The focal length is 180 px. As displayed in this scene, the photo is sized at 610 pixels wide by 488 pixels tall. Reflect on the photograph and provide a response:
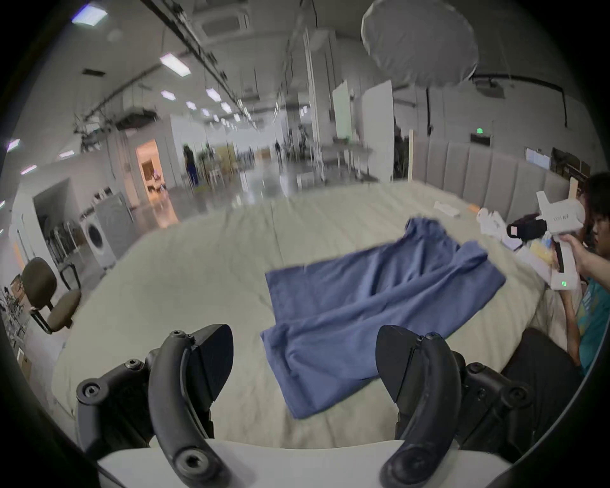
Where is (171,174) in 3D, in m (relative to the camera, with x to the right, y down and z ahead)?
(-4.872, -2.570, 5.091)

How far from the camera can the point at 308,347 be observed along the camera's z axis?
27.4cm

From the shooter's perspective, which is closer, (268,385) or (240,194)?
(268,385)

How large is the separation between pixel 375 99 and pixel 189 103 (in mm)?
6767

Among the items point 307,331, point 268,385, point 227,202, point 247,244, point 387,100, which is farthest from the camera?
point 227,202

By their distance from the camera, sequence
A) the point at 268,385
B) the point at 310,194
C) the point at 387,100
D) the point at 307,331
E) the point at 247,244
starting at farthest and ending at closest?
the point at 387,100, the point at 310,194, the point at 247,244, the point at 307,331, the point at 268,385

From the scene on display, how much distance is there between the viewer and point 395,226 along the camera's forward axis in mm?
609

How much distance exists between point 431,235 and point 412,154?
3.089ft

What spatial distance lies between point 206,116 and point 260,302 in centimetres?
780.9

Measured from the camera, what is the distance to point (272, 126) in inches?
233.57

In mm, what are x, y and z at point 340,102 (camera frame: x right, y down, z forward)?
(824, -3323, 3310)

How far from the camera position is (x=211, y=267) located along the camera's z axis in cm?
50.6

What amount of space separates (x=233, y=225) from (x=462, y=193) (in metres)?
1.26

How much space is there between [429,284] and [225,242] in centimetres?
65.5

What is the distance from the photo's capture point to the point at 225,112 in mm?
5244

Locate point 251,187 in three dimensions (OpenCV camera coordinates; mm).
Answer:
(-1234, -1305, 3881)

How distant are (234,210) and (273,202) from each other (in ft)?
0.72

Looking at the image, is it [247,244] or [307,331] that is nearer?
[307,331]

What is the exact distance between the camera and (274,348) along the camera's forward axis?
0.27m

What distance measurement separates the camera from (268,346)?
0.913ft

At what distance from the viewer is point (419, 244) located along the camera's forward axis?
0.47 meters

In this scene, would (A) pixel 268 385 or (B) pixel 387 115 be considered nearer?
(A) pixel 268 385

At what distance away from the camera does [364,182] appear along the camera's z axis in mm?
3154
